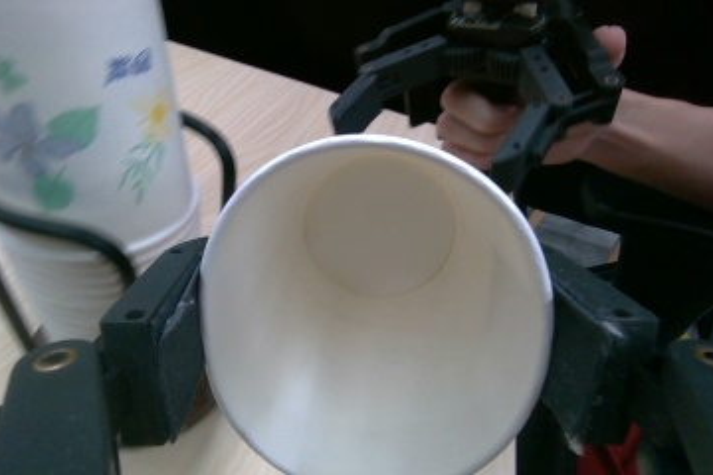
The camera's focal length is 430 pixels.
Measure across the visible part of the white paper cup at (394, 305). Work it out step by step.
Actual span ≈ 6.4 cm
Edge pixels: (203, 305), (549, 305)
Apparent span = 549 - 203 = 346 px
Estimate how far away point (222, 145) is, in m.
0.179
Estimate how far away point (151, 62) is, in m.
0.124
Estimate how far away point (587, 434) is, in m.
0.069
